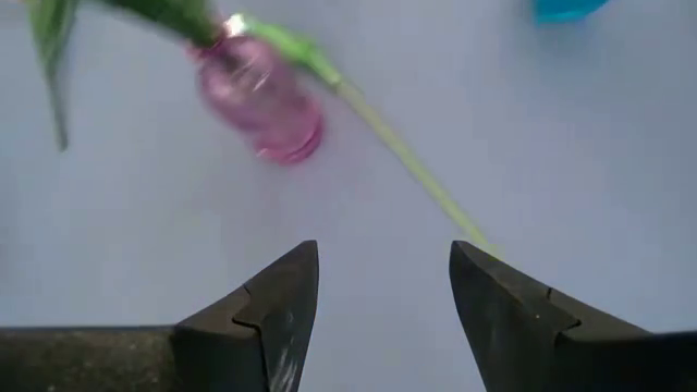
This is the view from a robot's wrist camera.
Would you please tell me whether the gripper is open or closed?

The gripper is open.

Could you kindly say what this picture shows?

It shows a blurry wrist-camera view of two dark gripper fingers over a pale surface with a pink vase, green leaves, a long green stem and part of a blue object.

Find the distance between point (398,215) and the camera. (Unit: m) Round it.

Roughly 0.28 metres.

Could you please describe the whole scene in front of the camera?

A small, see-through pink vase with green leaves at its neck lies on a plain pale surface, and a long green stem stretches diagonally beside it. Part of a bright blue object shows at the top edge. Two dark gripper fingers reach in from the bottom of the view, and the image is somewhat blurry.

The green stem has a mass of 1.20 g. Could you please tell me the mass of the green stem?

1.20 g

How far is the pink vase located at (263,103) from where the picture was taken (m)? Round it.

Roughly 0.22 metres.

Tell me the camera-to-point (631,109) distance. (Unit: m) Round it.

Roughly 0.26 metres.

